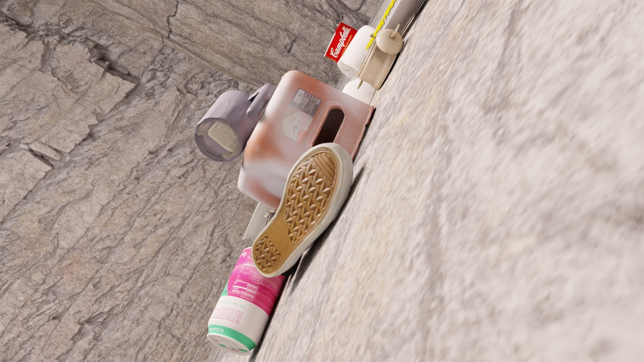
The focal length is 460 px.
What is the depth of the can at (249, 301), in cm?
77.2
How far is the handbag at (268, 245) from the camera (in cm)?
76.8
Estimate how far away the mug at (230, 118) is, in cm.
73.6
